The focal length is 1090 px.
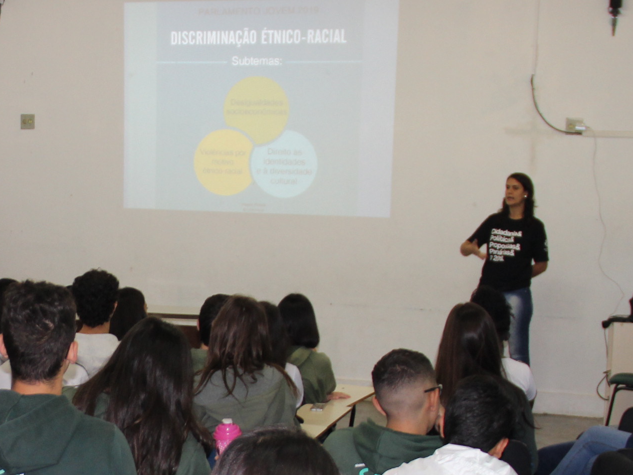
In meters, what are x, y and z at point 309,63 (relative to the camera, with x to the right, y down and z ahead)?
(-0.09, -1.32, 8.72)

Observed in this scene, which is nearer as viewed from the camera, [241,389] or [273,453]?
[273,453]

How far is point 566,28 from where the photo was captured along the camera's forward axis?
850 cm

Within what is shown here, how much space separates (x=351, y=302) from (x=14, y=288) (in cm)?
612

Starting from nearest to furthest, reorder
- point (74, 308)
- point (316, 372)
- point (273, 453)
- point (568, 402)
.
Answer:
point (273, 453) < point (74, 308) < point (316, 372) < point (568, 402)

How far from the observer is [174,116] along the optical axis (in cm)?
886

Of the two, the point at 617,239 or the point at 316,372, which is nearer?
the point at 316,372

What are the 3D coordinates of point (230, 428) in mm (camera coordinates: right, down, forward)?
(-269, 599, 3402)

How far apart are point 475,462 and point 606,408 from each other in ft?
19.9

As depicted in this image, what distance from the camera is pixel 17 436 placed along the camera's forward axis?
2.27 metres

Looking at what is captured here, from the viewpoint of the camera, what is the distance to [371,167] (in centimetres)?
864

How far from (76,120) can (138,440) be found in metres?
6.54

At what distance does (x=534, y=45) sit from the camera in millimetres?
8525

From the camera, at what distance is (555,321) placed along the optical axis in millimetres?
8457

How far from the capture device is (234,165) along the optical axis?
8.79m

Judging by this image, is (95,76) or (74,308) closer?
(74,308)

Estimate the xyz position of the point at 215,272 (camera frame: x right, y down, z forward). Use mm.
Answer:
(-814, 282, 8789)

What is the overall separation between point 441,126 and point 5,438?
6625 mm

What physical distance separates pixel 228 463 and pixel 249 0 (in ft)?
25.3

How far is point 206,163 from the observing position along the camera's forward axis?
29.0 feet

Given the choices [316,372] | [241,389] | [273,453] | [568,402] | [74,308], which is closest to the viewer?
[273,453]

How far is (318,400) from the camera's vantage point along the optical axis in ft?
15.3

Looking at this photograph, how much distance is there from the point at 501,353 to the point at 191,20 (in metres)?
5.25
